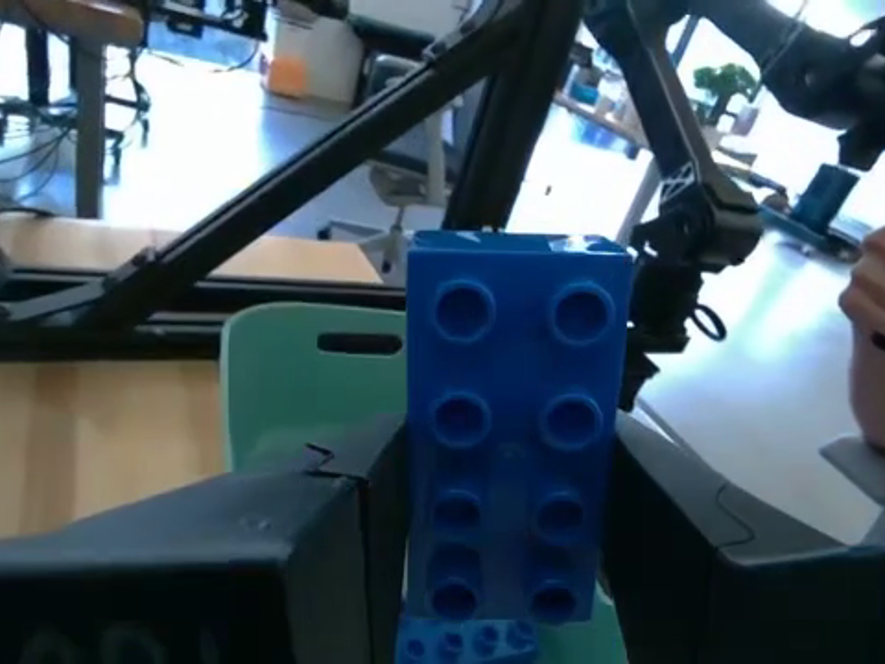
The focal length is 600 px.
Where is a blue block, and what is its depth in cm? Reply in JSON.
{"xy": [515, 296], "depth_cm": 8.5}
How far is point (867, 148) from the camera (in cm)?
36.9
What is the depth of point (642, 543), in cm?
6.6
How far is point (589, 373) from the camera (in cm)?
8.7
